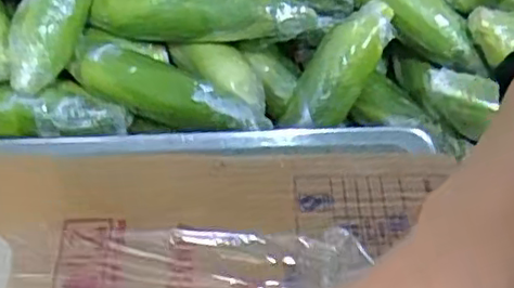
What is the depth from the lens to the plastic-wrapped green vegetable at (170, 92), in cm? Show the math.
Edges: (77, 49), (269, 127)
Real size across the view ≈ 19.9 cm
Apparent size = √((269 − 77)² + (127 − 49)²) = 207 px
Focal length ≈ 690 px
Distance from the camera = focal length × real size / apparent size = 690 × 19.9 / 207 = 66.3 cm
